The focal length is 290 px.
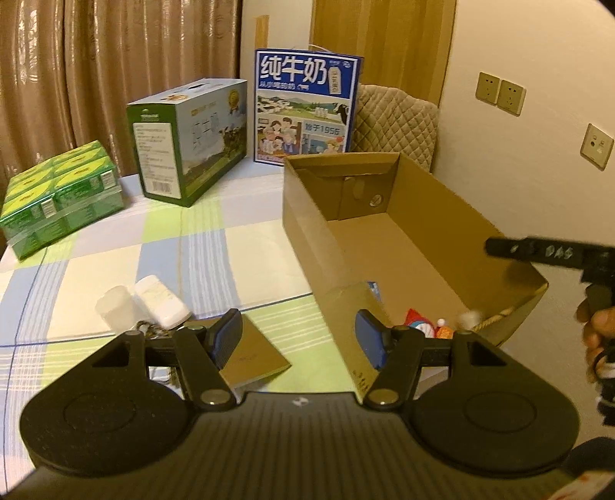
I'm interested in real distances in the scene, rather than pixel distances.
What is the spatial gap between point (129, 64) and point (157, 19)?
0.257 m

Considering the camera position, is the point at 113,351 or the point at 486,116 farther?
the point at 486,116

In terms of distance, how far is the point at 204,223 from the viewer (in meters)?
0.481

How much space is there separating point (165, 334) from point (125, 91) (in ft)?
4.455

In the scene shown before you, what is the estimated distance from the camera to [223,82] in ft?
1.785

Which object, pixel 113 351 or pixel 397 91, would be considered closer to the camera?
pixel 113 351

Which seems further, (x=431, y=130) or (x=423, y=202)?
(x=431, y=130)

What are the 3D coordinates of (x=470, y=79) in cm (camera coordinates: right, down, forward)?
(53.3, -51.8, 67.5)

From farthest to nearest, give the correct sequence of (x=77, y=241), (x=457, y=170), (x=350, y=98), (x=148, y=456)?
(x=457, y=170) → (x=350, y=98) → (x=77, y=241) → (x=148, y=456)

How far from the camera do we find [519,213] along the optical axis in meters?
0.652

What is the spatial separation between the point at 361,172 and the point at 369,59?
427mm

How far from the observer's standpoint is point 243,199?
548mm

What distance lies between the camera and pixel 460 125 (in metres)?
0.774

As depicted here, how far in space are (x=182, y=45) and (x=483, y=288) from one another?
4.670ft

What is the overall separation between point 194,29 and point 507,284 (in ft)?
4.841

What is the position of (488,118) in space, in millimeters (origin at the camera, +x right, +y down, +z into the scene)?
(567, -380, 667)

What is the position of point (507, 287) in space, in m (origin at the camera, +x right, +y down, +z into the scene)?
(0.261, 0.054, 0.290)

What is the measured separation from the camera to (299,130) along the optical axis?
601 mm

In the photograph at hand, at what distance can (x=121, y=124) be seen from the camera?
113.7 centimetres

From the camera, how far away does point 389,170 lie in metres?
0.472

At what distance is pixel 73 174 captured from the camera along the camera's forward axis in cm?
41.4

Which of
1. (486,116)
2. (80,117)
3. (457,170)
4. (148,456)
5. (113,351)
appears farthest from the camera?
(80,117)

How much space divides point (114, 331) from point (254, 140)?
51.5 cm
